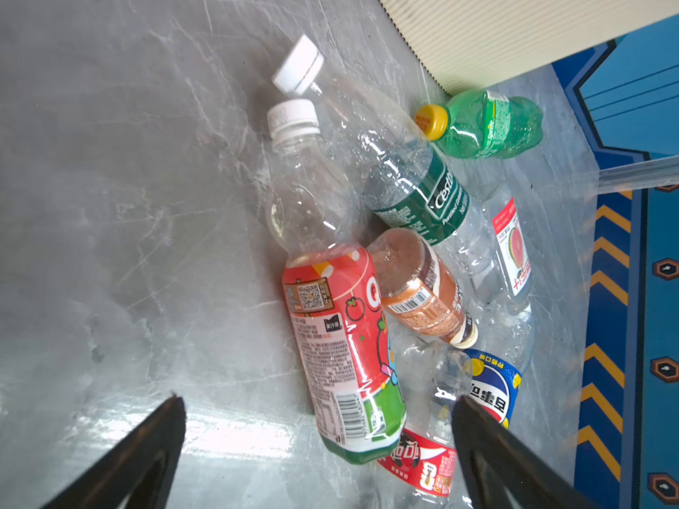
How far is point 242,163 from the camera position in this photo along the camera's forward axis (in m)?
0.187

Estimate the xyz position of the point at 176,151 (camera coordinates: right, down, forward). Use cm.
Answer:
(-9.7, -5.7, 16.2)

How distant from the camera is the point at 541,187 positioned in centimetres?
51.3

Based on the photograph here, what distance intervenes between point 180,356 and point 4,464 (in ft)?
0.256

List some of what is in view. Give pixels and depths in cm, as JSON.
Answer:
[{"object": "red-and-green bottle", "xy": [332, 336], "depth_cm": 16.8}]

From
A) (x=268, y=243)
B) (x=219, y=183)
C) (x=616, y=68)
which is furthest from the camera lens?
(x=616, y=68)

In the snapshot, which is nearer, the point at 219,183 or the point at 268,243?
the point at 219,183

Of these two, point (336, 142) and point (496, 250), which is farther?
point (496, 250)

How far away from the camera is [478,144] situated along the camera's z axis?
11.57 inches

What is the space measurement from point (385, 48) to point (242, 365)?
287mm

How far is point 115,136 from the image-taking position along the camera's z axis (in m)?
0.144

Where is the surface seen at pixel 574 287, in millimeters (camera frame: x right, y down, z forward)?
(468, 62, 612)

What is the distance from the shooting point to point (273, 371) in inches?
7.88

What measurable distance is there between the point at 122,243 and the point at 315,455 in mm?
195

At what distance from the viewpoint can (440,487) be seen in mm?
218

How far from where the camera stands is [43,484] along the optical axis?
0.127 metres

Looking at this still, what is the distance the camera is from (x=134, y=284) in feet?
0.489

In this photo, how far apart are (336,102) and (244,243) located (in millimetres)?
103
